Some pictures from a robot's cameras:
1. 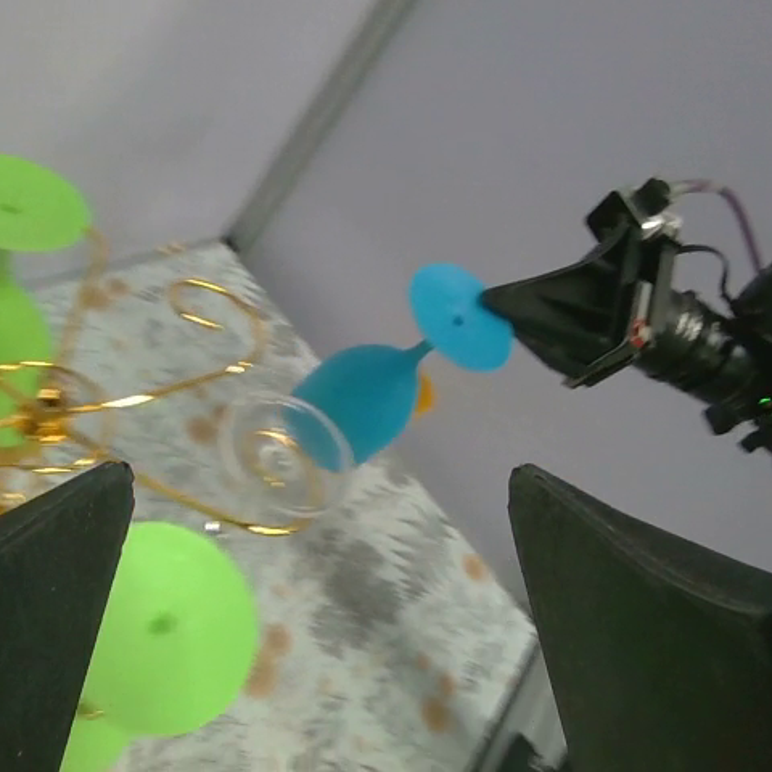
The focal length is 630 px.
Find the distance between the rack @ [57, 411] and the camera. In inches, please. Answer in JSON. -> {"estimate_in": 10.3}
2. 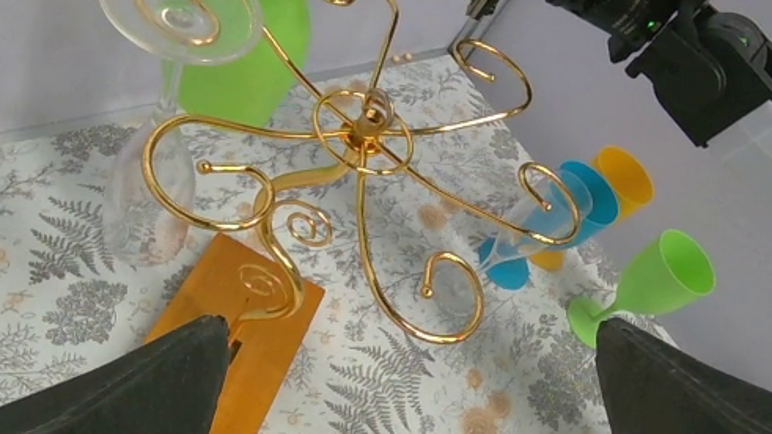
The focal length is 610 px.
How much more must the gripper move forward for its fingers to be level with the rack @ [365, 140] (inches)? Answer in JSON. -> {"estimate_in": 6.5}
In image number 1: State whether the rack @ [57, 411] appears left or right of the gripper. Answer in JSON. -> {"estimate": "left"}
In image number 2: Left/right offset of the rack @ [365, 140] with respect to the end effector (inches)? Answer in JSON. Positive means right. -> {"right_in": -1.0}
